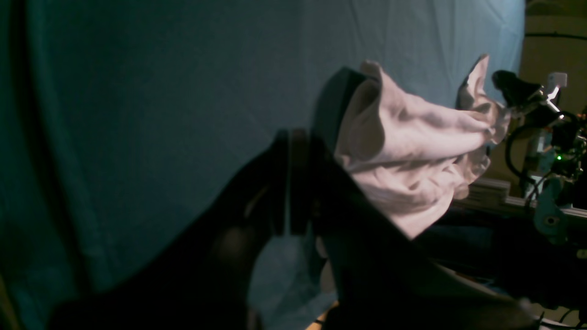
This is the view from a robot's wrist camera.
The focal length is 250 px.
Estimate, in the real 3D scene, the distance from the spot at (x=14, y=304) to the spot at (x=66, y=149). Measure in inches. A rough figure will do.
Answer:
They're about 3 in apart.
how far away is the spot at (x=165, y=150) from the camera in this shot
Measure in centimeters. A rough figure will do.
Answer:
Somewhere near 13 cm.
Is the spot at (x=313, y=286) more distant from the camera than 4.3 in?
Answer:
Yes.
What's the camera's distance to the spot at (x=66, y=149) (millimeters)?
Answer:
That's 106 mm.
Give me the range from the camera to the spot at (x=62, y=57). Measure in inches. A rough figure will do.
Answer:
4 in, roughly.
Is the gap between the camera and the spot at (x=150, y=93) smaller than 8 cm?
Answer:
No.
